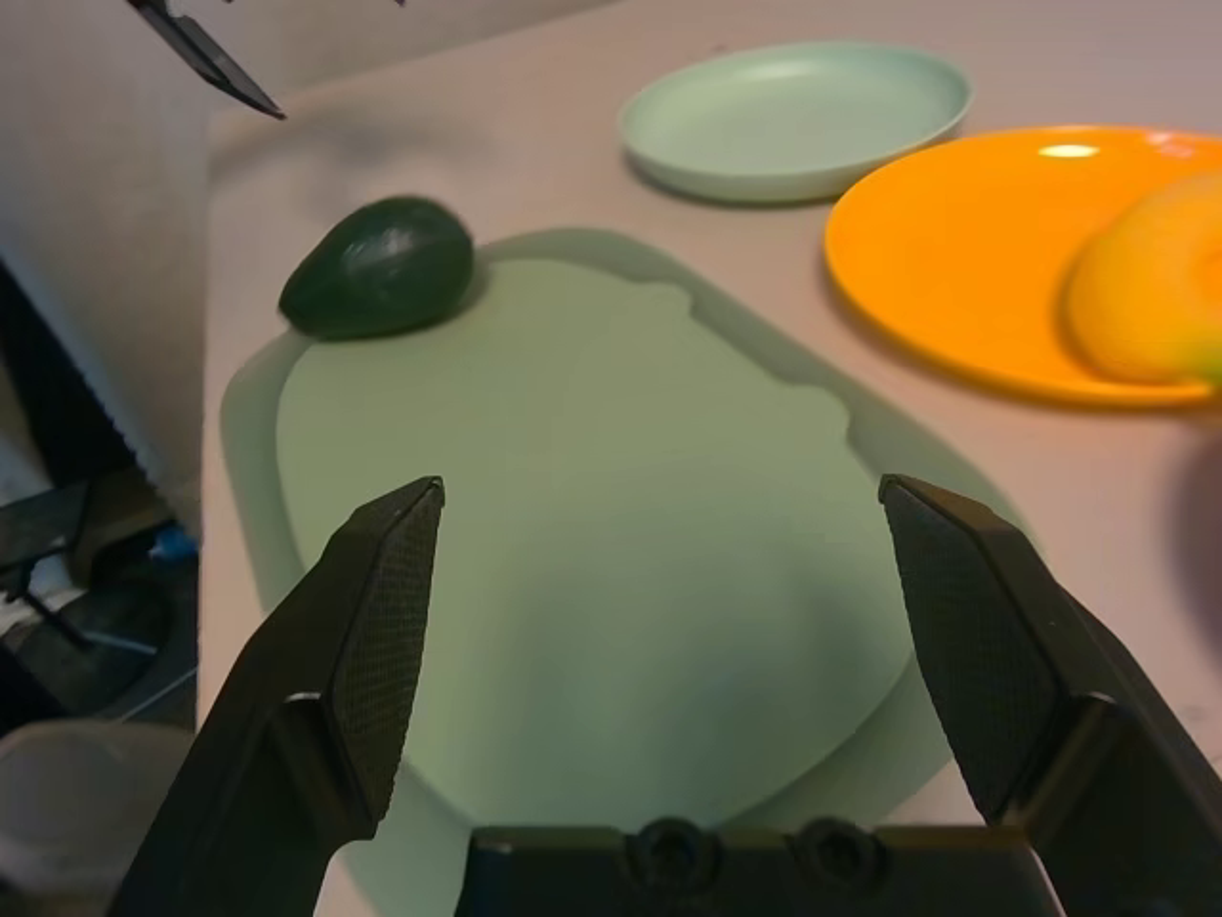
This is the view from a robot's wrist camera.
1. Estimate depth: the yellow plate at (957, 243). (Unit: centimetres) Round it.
About 32 centimetres from the camera.
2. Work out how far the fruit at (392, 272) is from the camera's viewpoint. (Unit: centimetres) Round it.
Close to 32 centimetres.
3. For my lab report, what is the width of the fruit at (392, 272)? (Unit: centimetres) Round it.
I'd put it at 5 centimetres.
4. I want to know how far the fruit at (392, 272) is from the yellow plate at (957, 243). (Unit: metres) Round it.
approx 0.24 metres
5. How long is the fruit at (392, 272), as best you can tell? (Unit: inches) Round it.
Probably 3 inches.
